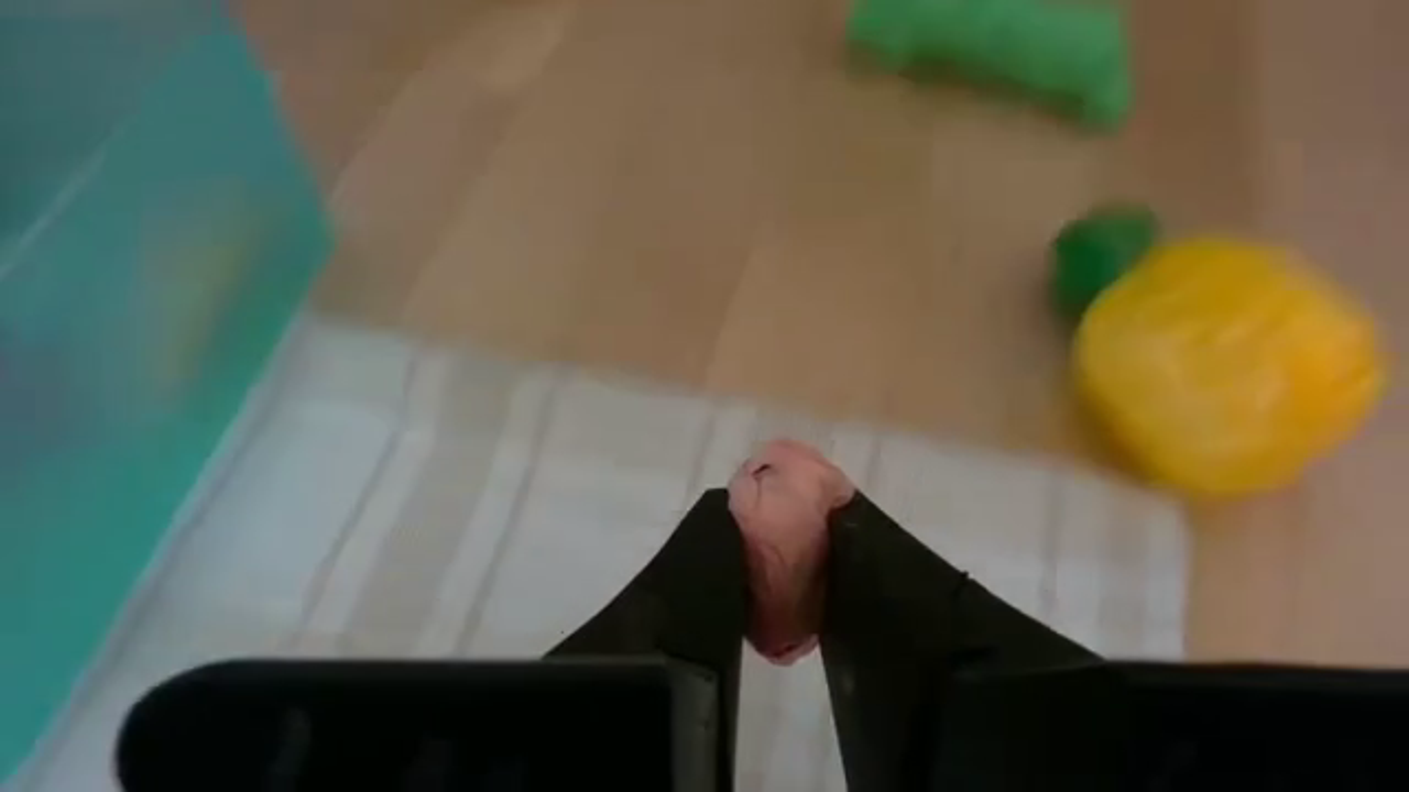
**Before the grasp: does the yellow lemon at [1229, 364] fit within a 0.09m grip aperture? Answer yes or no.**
Yes

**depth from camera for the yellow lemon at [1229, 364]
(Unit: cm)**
Approximately 13.5cm

